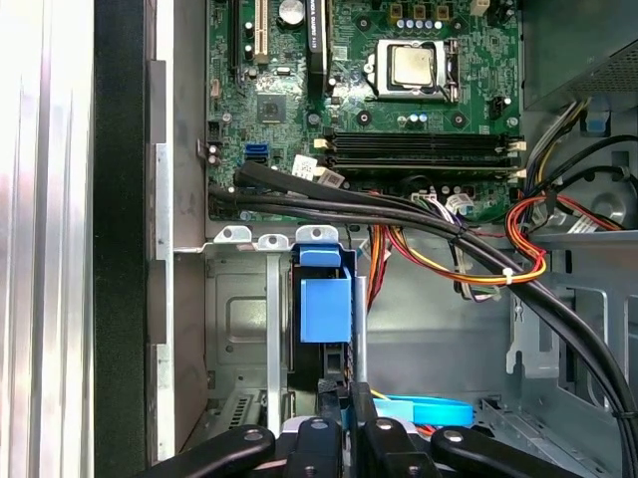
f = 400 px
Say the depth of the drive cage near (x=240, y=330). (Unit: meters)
Roughly 0.313 m.
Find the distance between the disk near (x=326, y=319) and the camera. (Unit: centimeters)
Roughly 16.0 cm.
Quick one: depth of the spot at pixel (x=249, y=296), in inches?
Roughly 12.4 in.
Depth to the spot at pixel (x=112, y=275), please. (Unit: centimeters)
Roughly 14.2 cm.
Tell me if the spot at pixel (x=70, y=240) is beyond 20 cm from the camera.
Yep.
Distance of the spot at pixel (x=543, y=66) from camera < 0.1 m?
Nope.
